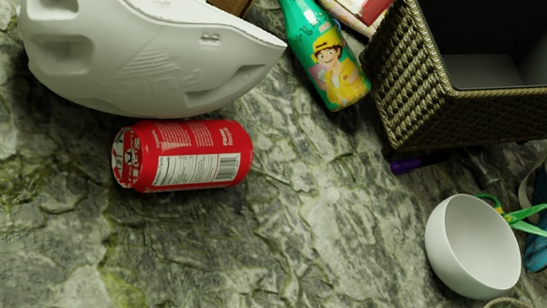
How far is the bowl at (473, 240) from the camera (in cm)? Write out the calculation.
Endpoints: (471, 194), (472, 299)
Physical size ≈ 13.5 cm
Size in the image = √((472 − 471)² + (299 − 194)²) = 105 px
Focal length ≈ 860 px
Depth = focal length × physical size ÷ size in the image = 860 × 13.5 ÷ 105 = 110.6 cm
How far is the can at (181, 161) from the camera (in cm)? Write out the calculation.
Endpoints: (110, 156), (253, 155)
Physical size ≈ 15.3 cm
Size in the image = √((253 − 110)² + (156 − 155)²) = 143 px
Depth = focal length × physical size ÷ size in the image = 860 × 15.3 ÷ 143 = 92.0 cm
